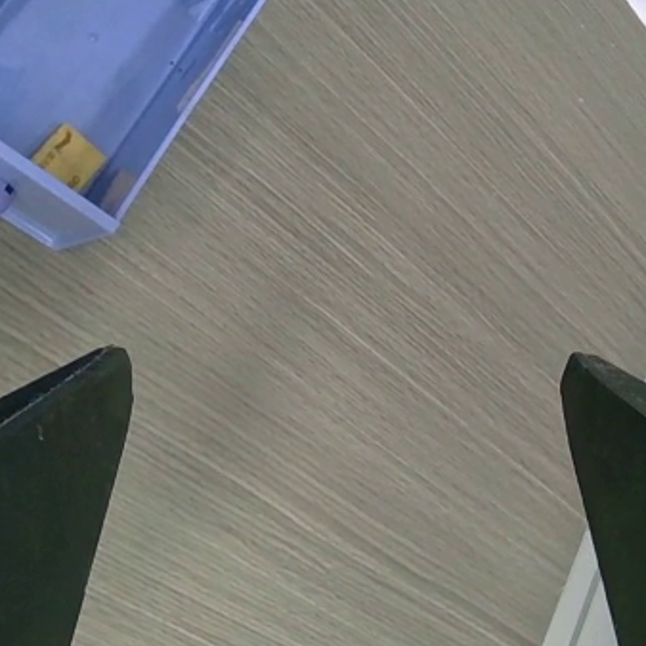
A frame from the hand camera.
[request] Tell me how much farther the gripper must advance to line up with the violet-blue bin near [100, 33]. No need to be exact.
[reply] Around 20 centimeters forward.
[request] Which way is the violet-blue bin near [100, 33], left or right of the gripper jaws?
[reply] Looks like left.
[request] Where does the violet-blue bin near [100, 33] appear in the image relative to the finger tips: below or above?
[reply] The violet-blue bin near [100, 33] appears above the finger tips in the image.
